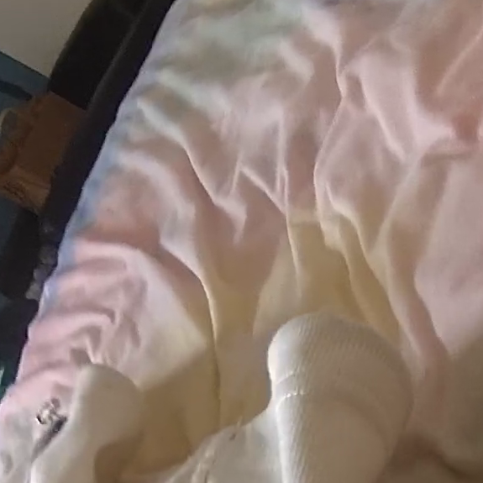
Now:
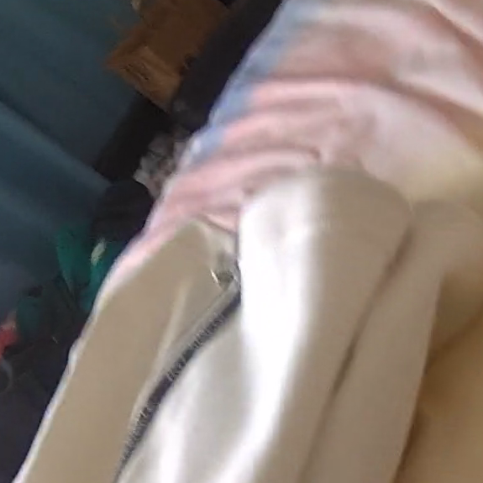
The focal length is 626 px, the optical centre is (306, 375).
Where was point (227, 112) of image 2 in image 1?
[63, 263]
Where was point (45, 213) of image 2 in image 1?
out of view
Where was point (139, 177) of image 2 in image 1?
[30, 293]
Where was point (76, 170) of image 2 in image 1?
out of view
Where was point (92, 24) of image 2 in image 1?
out of view
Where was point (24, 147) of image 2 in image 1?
out of view
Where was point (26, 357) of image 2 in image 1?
out of view
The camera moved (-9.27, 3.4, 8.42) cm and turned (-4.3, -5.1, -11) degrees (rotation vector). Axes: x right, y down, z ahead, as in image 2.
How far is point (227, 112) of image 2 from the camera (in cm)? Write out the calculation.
Same point in image 1: (63, 263)
Lens distortion: too large to triangulate
Depth ~ 51.3 cm
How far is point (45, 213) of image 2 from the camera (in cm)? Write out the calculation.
Same point in image 1: out of view, so can't triangulate
Depth ~ 142.7 cm
